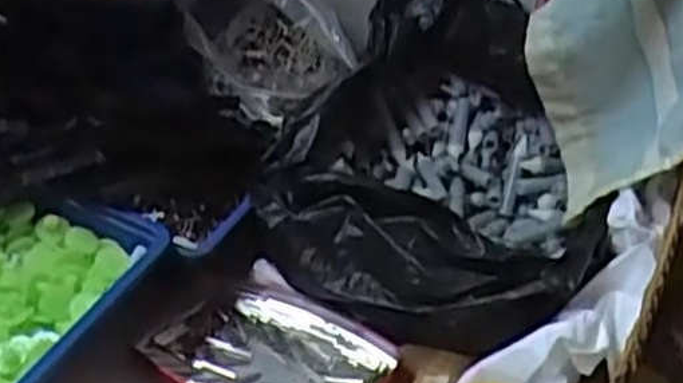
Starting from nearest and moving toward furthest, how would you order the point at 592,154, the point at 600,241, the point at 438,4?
the point at 600,241 < the point at 592,154 < the point at 438,4

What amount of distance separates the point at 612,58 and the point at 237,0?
0.858 ft

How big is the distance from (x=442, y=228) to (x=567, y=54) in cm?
11.4

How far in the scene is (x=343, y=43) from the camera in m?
0.64

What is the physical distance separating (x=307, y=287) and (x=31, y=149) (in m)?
0.15

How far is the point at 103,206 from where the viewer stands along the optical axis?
0.49 metres

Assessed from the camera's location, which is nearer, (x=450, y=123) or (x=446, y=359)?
(x=446, y=359)

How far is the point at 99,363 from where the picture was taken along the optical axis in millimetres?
465

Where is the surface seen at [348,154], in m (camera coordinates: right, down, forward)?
(0.005, -0.022, 0.587)

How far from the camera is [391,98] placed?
1.981 ft

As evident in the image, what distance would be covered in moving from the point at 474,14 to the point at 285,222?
18.5cm

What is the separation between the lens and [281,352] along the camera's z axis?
1.624 feet

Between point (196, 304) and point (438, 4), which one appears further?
point (438, 4)

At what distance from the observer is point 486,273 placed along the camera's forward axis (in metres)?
0.47

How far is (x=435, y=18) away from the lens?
59.9 centimetres

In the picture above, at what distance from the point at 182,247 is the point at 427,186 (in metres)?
0.16

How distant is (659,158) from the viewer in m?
0.47

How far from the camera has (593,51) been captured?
0.50 m

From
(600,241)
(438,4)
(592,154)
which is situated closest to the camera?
(600,241)

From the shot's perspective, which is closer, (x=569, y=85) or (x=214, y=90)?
(x=569, y=85)

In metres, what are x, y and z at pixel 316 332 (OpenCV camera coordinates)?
(-0.013, 0.074, 0.505)

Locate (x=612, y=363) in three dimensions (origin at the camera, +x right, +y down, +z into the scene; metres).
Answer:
(0.130, 0.083, 0.452)

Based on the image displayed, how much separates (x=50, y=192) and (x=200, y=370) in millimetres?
115
